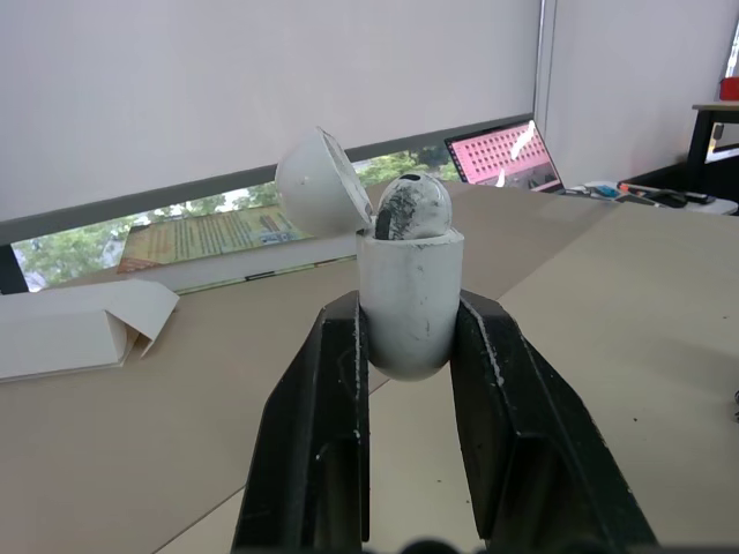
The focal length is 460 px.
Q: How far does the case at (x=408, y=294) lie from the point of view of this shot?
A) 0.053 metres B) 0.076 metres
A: B
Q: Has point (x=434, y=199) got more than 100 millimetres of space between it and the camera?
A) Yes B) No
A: B
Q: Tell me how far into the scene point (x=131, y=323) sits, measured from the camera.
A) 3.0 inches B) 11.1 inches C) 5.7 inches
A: B
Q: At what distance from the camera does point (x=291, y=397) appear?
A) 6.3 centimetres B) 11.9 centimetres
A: A
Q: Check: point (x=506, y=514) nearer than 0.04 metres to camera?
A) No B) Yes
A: A
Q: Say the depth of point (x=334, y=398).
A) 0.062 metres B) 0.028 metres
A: A
